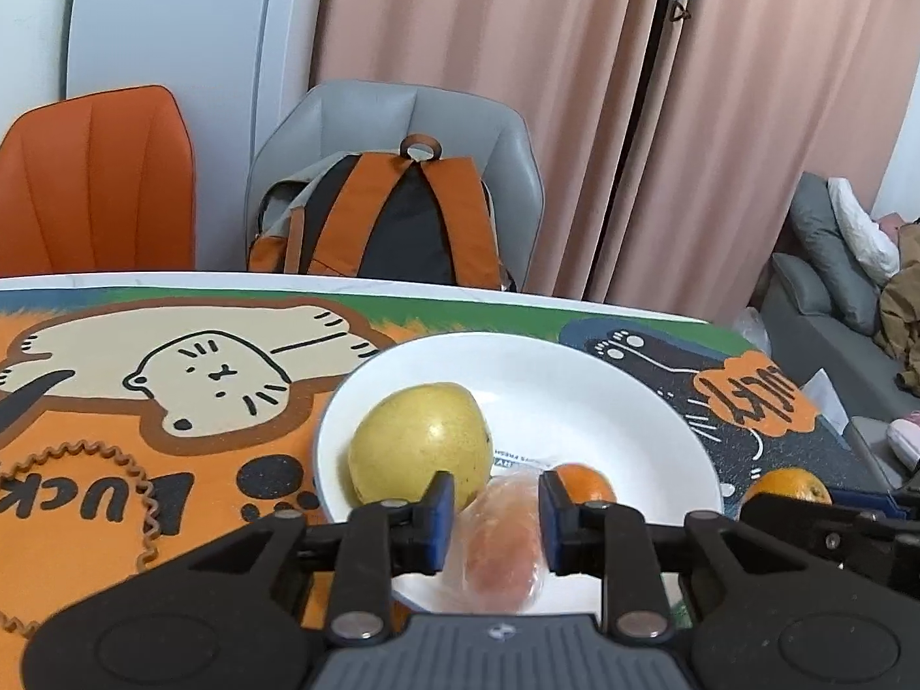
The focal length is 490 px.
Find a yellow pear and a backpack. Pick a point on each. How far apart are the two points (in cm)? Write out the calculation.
Yellow pear: pixel (423, 431), depth ~ 19.7 cm
Backpack: pixel (372, 215), depth ~ 62.4 cm
Gap in the image plane ~ 27.1 cm
Depth gap = 62.4 - 19.7 = 42.7 cm
Straight-line distance = sqrt(gap in the image plane**2 + depth gap**2) = sqrt(27.1**2 + 42.7**2) = 50.6 cm
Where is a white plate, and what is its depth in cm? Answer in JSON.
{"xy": [554, 404], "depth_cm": 30.3}
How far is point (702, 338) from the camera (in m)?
0.471
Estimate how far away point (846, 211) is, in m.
1.604
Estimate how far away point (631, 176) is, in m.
1.455
